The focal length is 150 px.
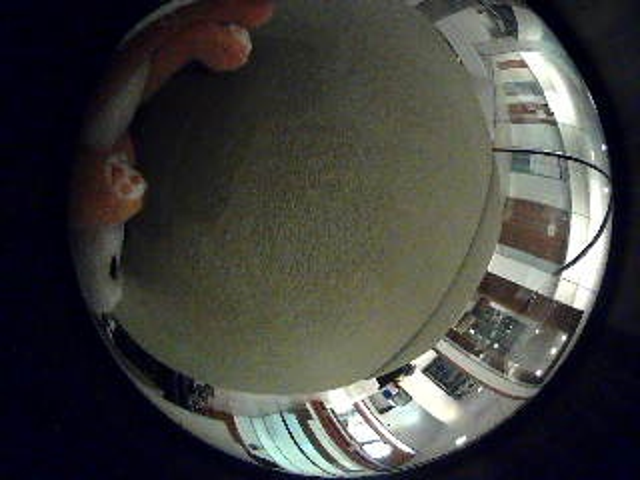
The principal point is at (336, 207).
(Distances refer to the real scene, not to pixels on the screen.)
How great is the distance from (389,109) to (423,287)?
22.5 cm

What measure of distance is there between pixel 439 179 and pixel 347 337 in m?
0.208

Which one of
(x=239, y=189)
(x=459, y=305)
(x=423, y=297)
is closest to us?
(x=239, y=189)

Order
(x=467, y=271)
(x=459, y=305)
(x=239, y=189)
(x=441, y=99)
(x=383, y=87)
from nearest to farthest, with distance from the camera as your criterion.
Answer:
(x=239, y=189) → (x=383, y=87) → (x=441, y=99) → (x=467, y=271) → (x=459, y=305)

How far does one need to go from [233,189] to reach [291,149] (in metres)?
0.039

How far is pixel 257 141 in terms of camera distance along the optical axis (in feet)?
0.232

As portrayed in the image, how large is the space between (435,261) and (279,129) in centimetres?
23.0

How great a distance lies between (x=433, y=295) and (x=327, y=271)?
0.230 meters

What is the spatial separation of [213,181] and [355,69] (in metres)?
0.118

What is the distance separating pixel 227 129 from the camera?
0.206 ft

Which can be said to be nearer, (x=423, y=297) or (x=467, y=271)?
(x=423, y=297)

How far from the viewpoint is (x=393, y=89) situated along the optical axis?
101 millimetres

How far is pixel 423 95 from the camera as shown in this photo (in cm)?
11.7

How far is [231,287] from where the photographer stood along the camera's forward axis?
7.6cm

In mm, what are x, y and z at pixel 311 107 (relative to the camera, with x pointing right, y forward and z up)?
(-17, 79, 57)

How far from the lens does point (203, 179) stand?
0.062m

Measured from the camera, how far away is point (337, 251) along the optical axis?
0.106 metres

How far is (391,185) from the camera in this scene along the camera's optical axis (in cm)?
11.6

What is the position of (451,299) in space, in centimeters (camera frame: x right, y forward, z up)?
(28.2, 28.1, -24.3)

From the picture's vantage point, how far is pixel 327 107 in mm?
83

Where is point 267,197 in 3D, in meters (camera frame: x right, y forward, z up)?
(-0.041, 0.079, 0.003)

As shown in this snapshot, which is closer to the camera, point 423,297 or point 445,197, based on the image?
point 445,197

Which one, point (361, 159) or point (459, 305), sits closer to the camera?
point (361, 159)
